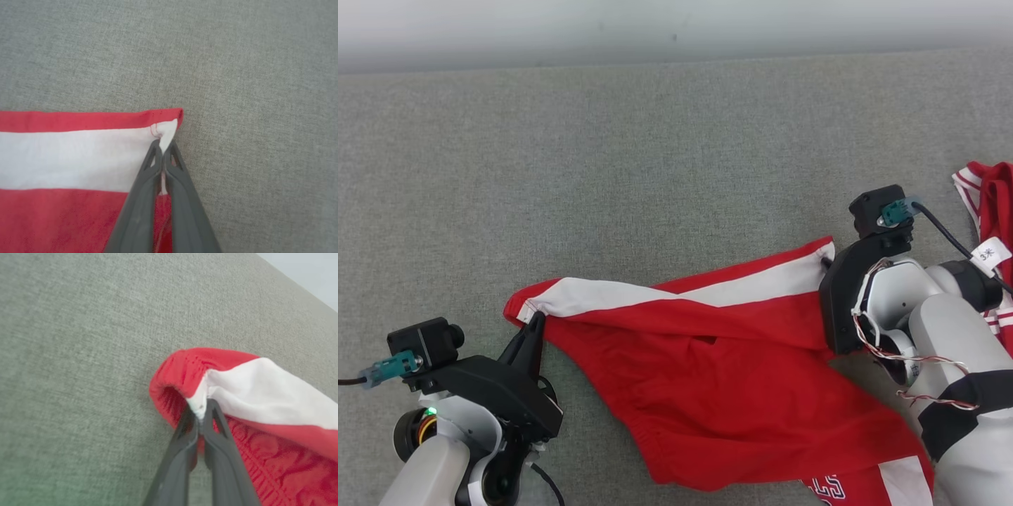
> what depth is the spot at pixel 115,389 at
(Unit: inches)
4.1 inches.
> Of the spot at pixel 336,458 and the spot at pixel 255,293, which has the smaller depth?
The spot at pixel 336,458.
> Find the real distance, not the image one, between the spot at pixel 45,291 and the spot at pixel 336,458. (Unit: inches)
7.3 inches.
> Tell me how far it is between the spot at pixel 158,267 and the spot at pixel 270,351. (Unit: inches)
4.1 inches.
